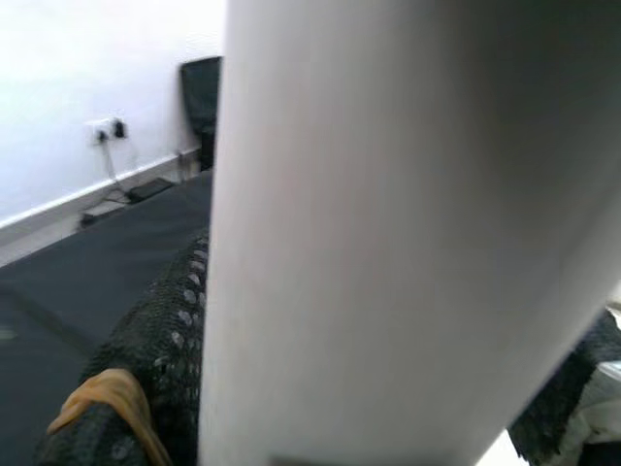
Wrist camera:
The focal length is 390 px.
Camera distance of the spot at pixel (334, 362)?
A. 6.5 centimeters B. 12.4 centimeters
A.
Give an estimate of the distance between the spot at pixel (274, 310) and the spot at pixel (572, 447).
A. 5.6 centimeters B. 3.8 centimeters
A.
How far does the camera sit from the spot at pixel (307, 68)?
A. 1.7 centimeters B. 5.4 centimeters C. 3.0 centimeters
B.
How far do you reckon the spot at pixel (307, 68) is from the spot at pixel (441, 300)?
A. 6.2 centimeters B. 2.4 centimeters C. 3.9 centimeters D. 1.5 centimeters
C.
